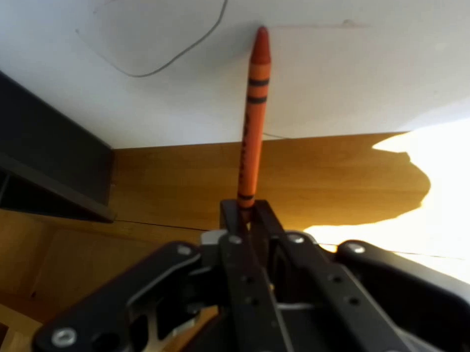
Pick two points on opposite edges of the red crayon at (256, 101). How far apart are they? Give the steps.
Physical size ~ 7.5 cm
Edges: (245, 209), (264, 27)
Size in pixels = sqrt((264 - 245)**2 + (209 - 27)**2) = 183 px
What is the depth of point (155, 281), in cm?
10.2
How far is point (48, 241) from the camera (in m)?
0.651
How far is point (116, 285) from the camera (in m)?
0.101
